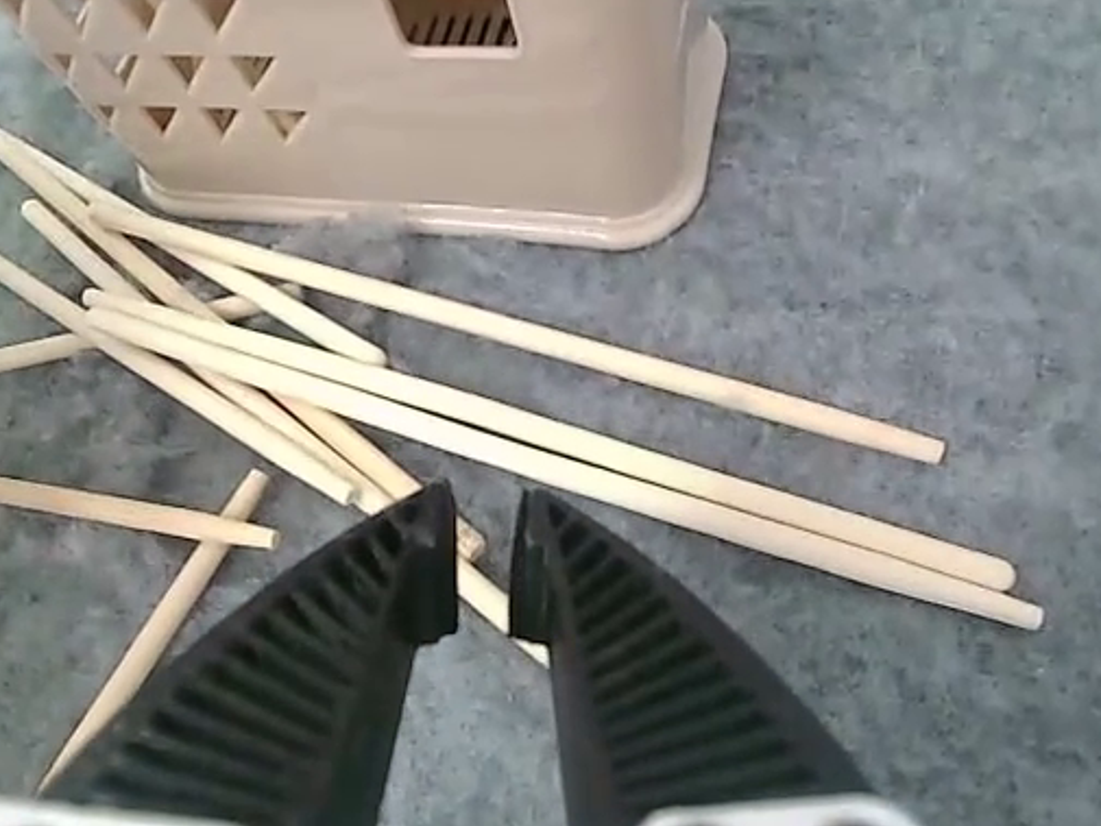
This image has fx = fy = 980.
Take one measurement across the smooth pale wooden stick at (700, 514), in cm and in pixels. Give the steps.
Physical size ≈ 20.1 cm
Opposite edges: (94, 323), (1042, 622)
Size in pixels = √((1042 − 94)² + (622 − 323)²) = 994 px
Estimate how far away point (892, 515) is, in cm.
17.7
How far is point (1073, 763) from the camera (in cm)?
15.2
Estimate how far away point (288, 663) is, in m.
0.096
